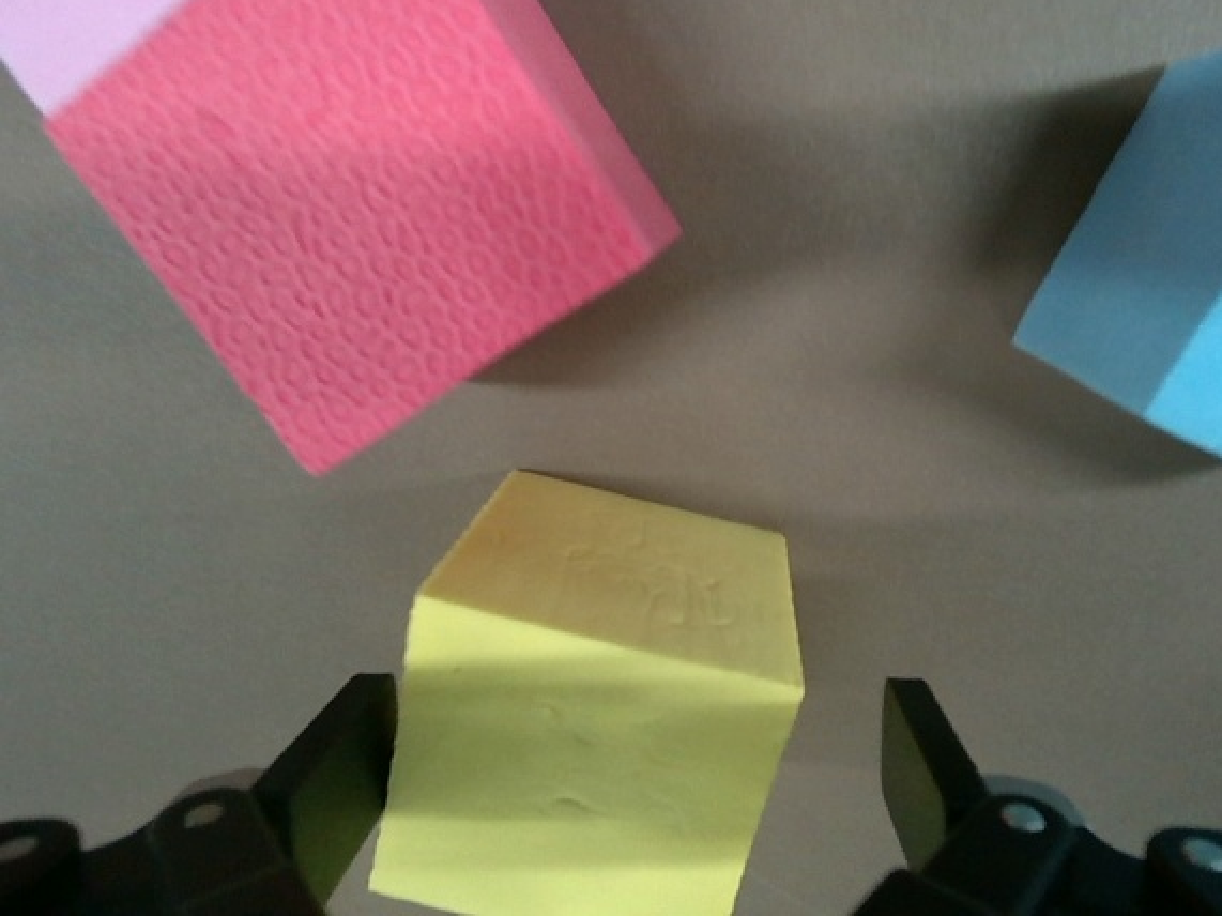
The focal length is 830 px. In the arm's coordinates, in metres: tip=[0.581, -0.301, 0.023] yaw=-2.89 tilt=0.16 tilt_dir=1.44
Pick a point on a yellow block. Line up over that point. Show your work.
Yellow block: pixel (602, 692)
Spot straight below the gripper: (639, 725)
Gap right in the image ≈ -0.002 m
Gap up in the image ≈ 0.026 m
Image right, in the arm's axes = (cos(yaw), sin(yaw)) = (cos(-2.89), sin(-2.89)) = (-0.969, -0.249)
Image up, in the arm's axes = (-sin(yaw), cos(yaw)) = (0.249, -0.969)
Move = gap right × image right + gap up × image up = -0.002 × (-0.969, -0.249) + 0.026 × (0.249, -0.969) = (0.008, -0.025) m
Target = tip + move = (0.581, -0.301) + (0.008, -0.025) = (0.589, -0.326) m
Distance to move = √(0.008² + (-0.025)²) = 0.026 m
Lined up already (within 0.02 m)? 0.026 ≥ 0.02, so no
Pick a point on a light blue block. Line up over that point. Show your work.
Light blue block: pixel (1205, 294)
Spot straight below the gripper: (639, 725)
Gap right in the image ≈ 0.083 m
Gap up in the image ≈ 0.086 m
Image right, in the arm's axes = (cos(yaw), sin(yaw)) = (cos(-2.89), sin(-2.89)) = (-0.969, -0.249)
Image up, in the arm's axes = (-sin(yaw), cos(yaw)) = (0.249, -0.969)
Move = gap right × image right + gap up × image up = 0.083 × (-0.969, -0.249) + 0.086 × (0.249, -0.969) = (-0.059, -0.104) m
Target = tip + move = (0.581, -0.301) + (-0.059, -0.104) = (0.522, -0.405) m
Distance to move = √((-0.059)² + (-0.104)²) = 0.120 m
Lined up already (within 0.02 m)? 0.120 ≥ 0.02, so no
